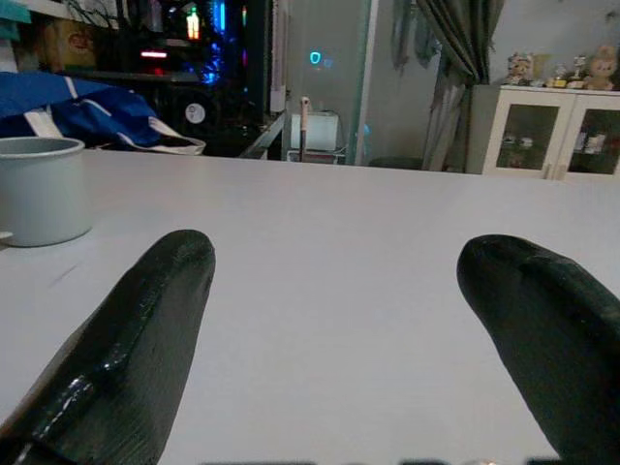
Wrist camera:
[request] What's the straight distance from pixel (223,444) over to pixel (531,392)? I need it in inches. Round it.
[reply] 5in
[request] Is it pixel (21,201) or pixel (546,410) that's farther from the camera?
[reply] Pixel (21,201)
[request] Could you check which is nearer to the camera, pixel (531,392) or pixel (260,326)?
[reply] Pixel (531,392)
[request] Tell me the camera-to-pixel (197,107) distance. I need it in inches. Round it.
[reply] 38in
